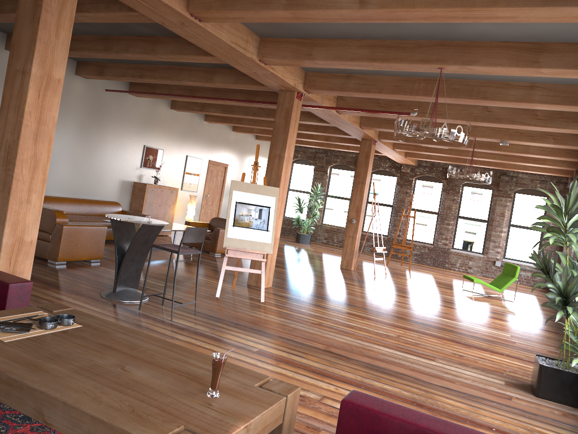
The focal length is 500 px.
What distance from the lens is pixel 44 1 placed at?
12.3ft

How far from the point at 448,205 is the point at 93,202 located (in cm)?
1038

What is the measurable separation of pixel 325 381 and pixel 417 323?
3269 mm

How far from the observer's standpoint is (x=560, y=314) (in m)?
4.58

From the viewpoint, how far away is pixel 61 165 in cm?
982

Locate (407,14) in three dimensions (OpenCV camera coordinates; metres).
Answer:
(0.98, -1.49, 4.16)

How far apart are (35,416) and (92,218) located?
27.2ft

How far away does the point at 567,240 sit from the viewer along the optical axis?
185 inches

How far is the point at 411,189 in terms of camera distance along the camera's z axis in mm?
16088

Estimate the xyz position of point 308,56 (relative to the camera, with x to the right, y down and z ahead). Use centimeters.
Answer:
(23, -166, 603)

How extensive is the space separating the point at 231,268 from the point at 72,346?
424cm

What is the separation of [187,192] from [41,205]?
9.64 m

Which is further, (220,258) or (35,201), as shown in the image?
(220,258)

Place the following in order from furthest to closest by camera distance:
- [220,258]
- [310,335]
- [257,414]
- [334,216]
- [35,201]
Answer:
[334,216] → [220,258] → [310,335] → [35,201] → [257,414]

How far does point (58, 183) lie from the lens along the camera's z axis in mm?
9817

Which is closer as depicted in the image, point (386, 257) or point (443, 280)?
point (443, 280)

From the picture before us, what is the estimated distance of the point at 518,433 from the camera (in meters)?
3.76

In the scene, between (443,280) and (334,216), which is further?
(334,216)

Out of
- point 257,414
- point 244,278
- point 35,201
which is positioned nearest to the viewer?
point 257,414

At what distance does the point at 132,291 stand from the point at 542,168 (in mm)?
10986

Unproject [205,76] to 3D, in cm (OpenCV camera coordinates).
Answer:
(-142, -199, 845)

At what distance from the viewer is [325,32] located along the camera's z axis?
5.73m

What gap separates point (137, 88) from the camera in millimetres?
10994
